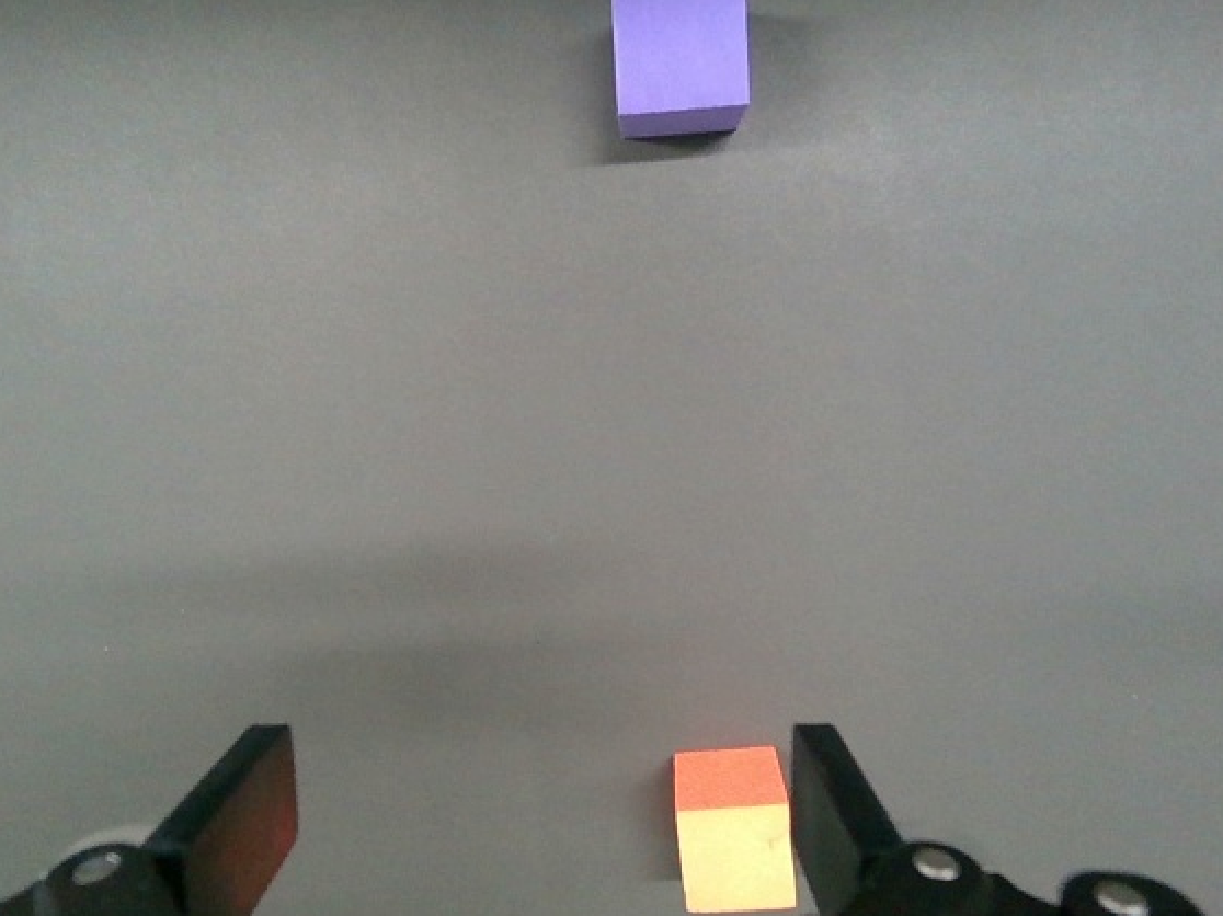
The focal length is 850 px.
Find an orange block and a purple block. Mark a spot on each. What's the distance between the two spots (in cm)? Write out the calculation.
Orange block: at (733, 825), depth ≈ 45.2 cm
Purple block: at (680, 53), depth ≈ 39.0 cm
Difference in the image plane ≈ 38.6 cm
Depth difference = 45.2 - 39.0 = 6.2 cm
Straight-line distance = sqrt(difference in the image plane^2 + depth difference^2) = sqrt(38.6^2 + 6.2^2) = 39.1 cm
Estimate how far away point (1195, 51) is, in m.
0.42
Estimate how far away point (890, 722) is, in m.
0.50
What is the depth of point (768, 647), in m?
0.49
